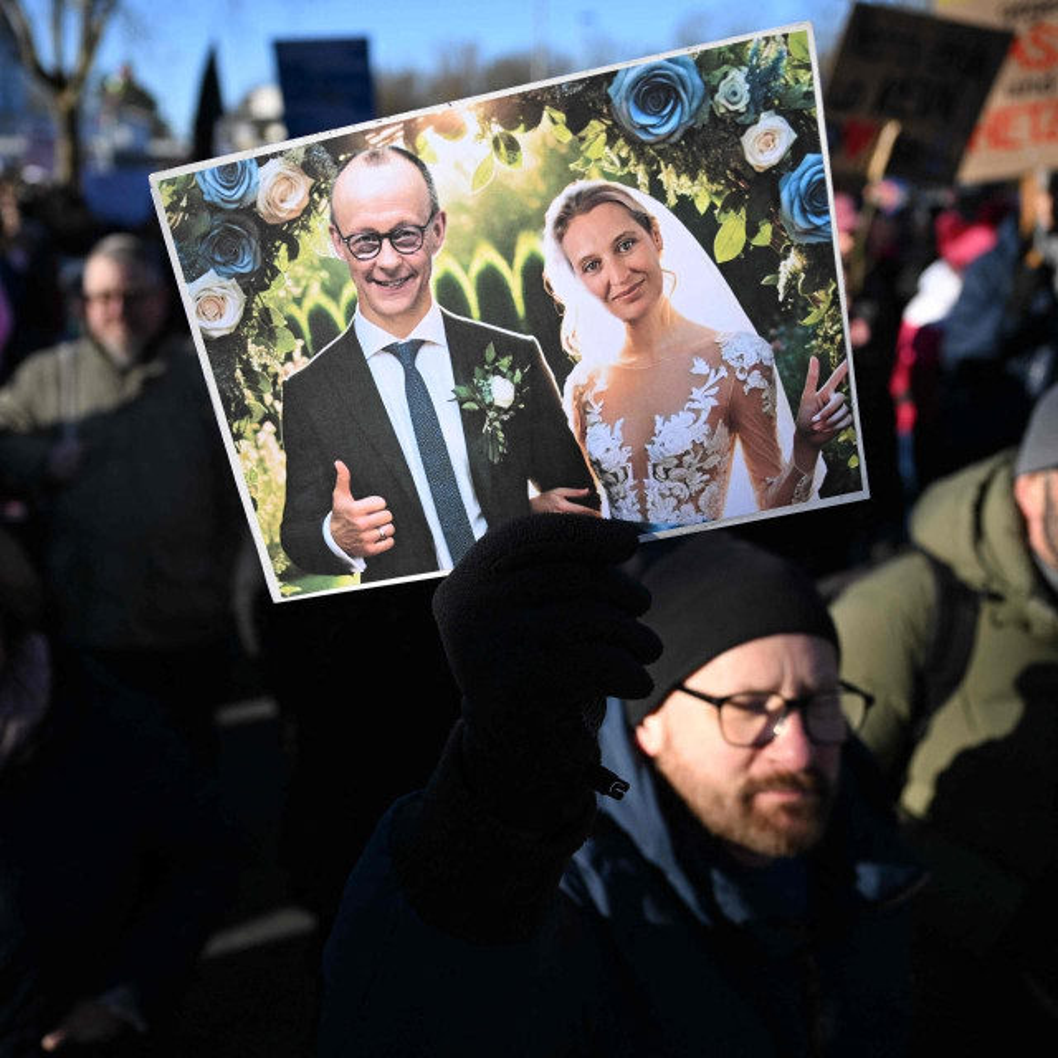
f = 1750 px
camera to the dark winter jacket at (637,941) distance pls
1.354 m
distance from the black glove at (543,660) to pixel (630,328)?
0.206 m
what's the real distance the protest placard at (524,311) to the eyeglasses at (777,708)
0.550 m
